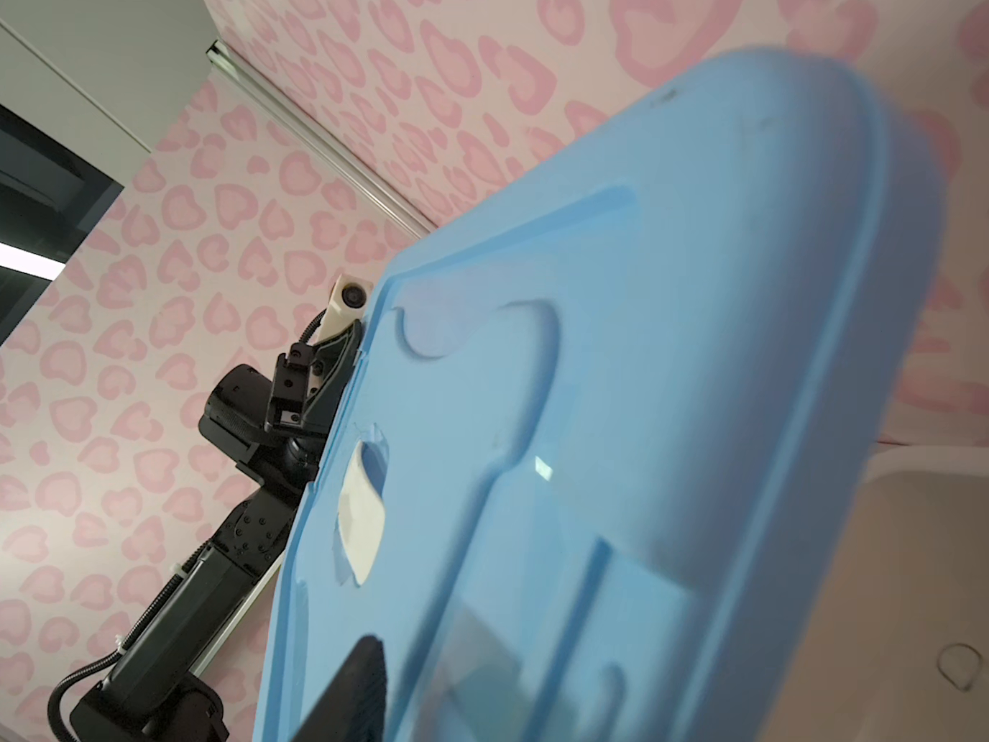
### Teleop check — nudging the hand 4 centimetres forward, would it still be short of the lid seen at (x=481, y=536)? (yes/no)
no

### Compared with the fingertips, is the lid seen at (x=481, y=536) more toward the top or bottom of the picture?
top

